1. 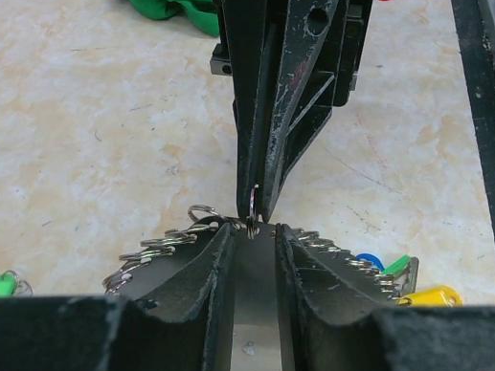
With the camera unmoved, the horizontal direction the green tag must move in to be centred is right.
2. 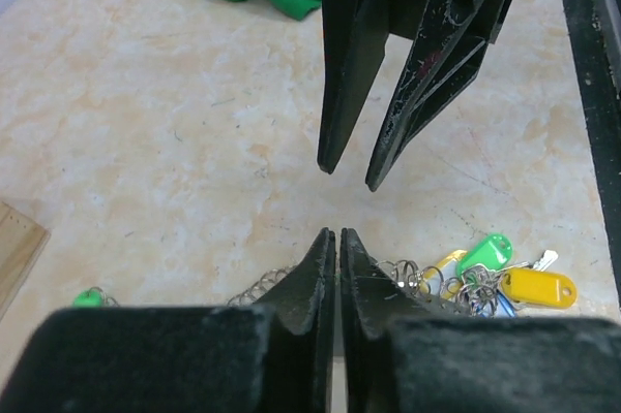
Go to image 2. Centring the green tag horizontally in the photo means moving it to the right.
